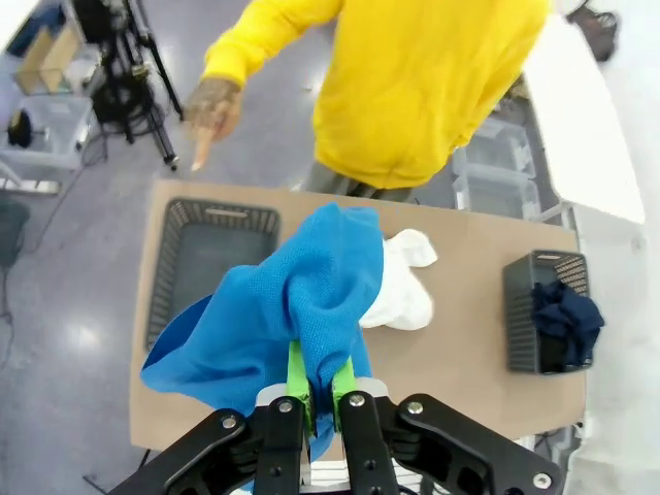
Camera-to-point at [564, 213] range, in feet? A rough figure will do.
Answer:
7
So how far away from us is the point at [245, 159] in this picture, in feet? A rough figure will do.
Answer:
6
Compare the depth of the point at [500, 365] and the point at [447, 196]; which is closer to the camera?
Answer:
point at [500, 365]
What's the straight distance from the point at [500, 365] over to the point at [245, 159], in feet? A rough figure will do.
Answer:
5
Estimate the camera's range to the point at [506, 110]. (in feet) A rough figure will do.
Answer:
7
